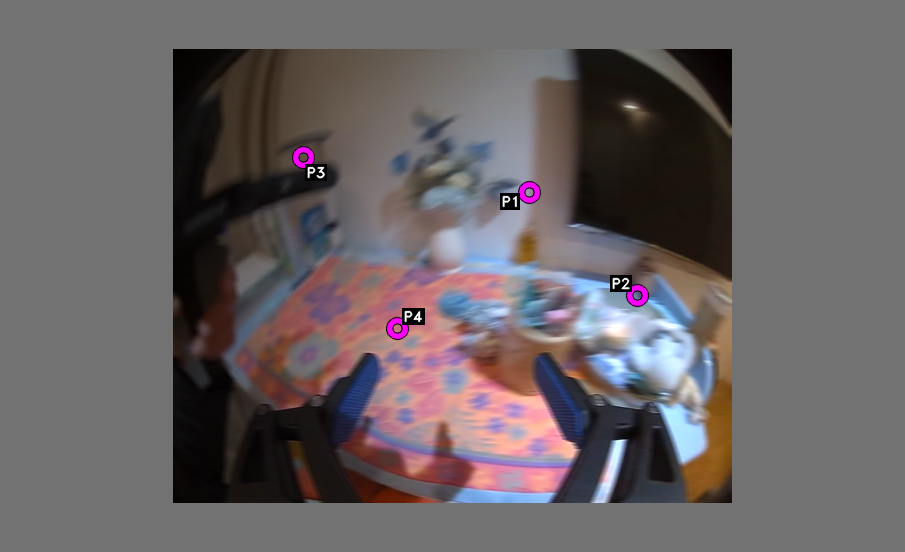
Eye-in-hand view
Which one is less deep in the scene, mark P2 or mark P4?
Mark P4.

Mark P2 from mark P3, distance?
123.2 centimetres.

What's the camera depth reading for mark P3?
52.9 centimetres.

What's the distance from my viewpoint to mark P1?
50.3 centimetres.

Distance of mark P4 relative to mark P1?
47.3 centimetres.

